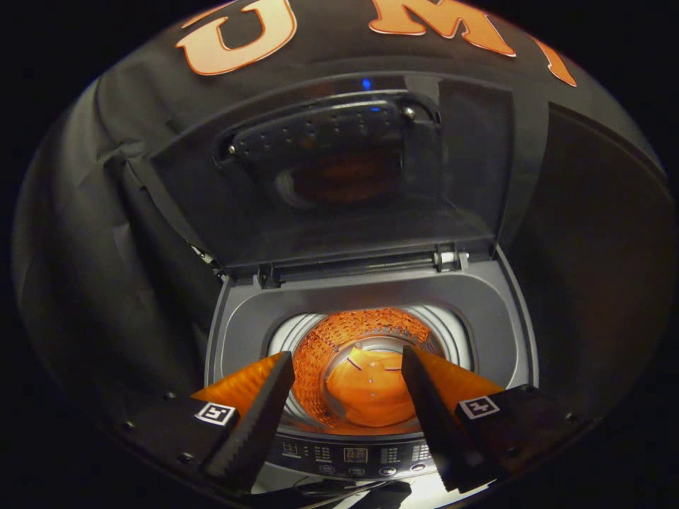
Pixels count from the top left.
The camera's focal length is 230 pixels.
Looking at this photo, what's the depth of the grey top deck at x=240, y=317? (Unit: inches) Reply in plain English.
Seen from the camera, the grey top deck at x=240, y=317 lies at a depth of 10.9 in.
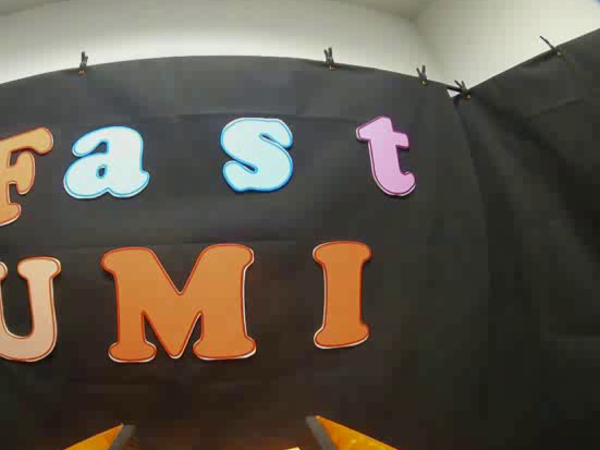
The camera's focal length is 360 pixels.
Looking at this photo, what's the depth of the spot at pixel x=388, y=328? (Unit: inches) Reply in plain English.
Seen from the camera, the spot at pixel x=388, y=328 lies at a depth of 37.4 in.
